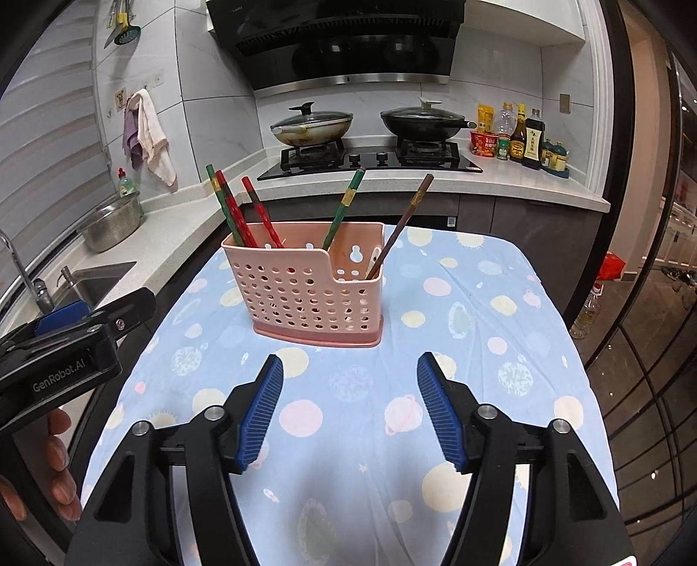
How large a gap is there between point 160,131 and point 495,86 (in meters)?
1.402

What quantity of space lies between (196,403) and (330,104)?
126.7 cm

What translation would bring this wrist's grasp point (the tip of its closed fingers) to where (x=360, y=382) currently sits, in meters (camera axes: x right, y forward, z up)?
(0.010, 0.171, -0.067)

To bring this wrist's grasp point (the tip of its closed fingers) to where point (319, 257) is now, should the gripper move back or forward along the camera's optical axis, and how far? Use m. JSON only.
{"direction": "forward", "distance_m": 0.133}

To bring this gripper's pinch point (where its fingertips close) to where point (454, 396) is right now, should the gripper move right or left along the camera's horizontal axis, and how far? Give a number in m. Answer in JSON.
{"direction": "right", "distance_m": 0.034}

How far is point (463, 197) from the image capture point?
715 millimetres

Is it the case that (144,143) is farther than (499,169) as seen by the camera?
No

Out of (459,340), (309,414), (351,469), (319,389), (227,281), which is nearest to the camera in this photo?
(351,469)

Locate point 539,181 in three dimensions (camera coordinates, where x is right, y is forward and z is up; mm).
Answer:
(662, 713, 389)

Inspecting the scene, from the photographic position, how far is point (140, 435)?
0.054m

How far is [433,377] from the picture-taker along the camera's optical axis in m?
0.095

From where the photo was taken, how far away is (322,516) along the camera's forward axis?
0.603 feet

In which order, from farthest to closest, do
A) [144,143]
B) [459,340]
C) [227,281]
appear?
[144,143]
[227,281]
[459,340]

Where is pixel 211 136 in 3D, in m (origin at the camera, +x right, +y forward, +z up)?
(-0.495, 0.751, 0.557)

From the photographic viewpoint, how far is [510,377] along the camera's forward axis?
280mm

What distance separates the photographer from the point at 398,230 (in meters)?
0.280

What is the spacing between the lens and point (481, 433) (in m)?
0.066

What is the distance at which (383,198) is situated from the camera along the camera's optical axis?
745 millimetres

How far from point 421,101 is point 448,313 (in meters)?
0.825

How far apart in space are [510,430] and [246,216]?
0.892 m

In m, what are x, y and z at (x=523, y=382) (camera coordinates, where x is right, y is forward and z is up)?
(0.214, 0.271, -0.111)

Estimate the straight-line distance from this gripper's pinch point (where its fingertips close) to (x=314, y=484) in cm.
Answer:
17.3

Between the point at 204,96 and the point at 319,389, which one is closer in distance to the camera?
the point at 319,389

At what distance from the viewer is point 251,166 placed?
1048mm

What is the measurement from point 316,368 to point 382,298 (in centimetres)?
15.3

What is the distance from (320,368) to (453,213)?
2.127ft

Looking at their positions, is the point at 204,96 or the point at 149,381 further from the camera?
the point at 204,96
